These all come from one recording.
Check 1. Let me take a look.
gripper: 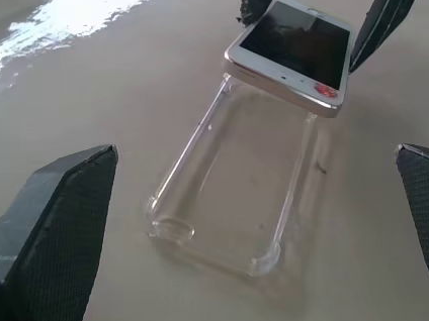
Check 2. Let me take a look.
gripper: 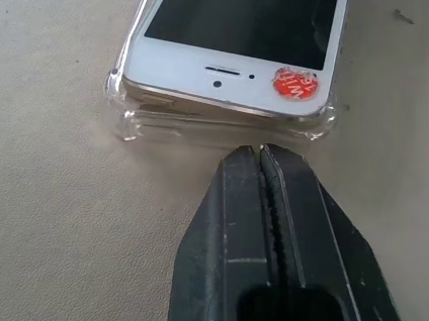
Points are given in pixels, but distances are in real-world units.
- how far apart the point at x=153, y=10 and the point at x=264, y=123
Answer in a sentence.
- The point at x=153, y=10 and the point at x=264, y=123 sit about 0.048 m from each other.
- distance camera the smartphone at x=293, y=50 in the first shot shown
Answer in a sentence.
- The smartphone at x=293, y=50 in the first shot shown sits 0.199 m from the camera.
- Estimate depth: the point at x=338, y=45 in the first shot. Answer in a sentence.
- The estimated depth of the point at x=338, y=45 in the first shot from the camera is 0.213 m.
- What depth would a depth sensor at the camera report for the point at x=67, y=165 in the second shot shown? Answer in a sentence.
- The picture puts the point at x=67, y=165 in the second shot shown at a depth of 0.106 m.
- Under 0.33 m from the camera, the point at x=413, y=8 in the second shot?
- Yep.
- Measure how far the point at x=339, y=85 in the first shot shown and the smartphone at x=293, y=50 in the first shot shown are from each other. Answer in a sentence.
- Going straight from the point at x=339, y=85 in the first shot shown to the smartphone at x=293, y=50 in the first shot shown covers 0.030 m.
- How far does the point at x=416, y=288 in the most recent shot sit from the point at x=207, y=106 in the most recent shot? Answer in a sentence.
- The point at x=207, y=106 in the most recent shot and the point at x=416, y=288 in the most recent shot are 0.064 m apart.
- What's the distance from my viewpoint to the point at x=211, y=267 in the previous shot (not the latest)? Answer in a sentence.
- In camera coordinates, the point at x=211, y=267 in the previous shot (not the latest) has a depth of 0.161 m.
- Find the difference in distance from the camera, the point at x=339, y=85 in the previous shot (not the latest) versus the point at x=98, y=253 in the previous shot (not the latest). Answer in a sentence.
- Relative to the camera, the point at x=339, y=85 in the previous shot (not the latest) is deeper than the point at x=98, y=253 in the previous shot (not the latest) by 0.095 m.
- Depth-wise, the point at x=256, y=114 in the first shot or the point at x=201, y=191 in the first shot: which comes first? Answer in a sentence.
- Of the point at x=256, y=114 in the first shot and the point at x=201, y=191 in the first shot, the camera is closer to the point at x=201, y=191 in the first shot.
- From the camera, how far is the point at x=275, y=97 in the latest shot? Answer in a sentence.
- The distance between the camera and the point at x=275, y=97 in the latest shot comes out to 0.099 m.
